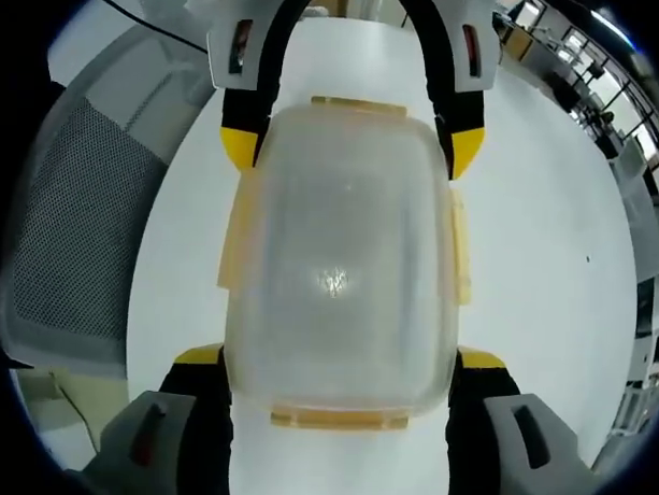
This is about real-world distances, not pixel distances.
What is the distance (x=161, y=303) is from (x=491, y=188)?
0.34 meters

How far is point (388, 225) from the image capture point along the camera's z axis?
128 mm

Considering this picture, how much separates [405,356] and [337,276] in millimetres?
59

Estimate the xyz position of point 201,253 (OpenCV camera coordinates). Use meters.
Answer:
(-0.107, 0.005, 0.169)

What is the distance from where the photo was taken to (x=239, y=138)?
9.9 centimetres

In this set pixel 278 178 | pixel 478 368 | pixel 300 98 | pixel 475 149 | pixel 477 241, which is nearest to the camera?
pixel 478 368

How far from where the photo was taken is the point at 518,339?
0.15 m

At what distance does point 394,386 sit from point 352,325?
42 mm

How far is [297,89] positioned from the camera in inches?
8.75

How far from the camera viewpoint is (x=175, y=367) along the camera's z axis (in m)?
0.07

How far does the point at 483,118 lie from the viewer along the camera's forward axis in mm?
80

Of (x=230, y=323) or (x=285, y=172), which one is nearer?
(x=230, y=323)

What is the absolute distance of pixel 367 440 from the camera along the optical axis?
0.430 feet

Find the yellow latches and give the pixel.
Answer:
(343,420)

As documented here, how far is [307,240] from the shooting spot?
12.5 centimetres

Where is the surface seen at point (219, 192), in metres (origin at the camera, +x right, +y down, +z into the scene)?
(-0.099, -0.050, 0.184)

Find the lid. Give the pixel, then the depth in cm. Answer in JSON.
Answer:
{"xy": [343, 256], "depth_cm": 12.3}

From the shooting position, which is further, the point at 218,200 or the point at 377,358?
the point at 218,200

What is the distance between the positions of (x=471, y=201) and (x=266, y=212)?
0.607 feet
